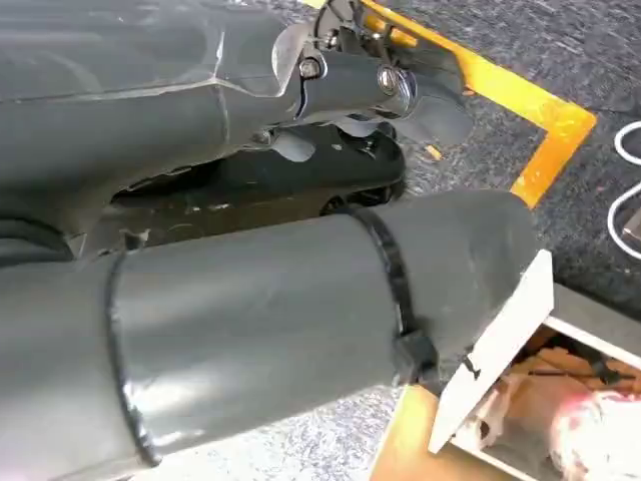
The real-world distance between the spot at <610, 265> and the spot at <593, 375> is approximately 191 mm.
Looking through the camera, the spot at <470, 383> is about 720 mm away.
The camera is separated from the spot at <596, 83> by 524 mm.
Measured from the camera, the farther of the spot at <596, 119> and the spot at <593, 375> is the spot at <593, 375>.
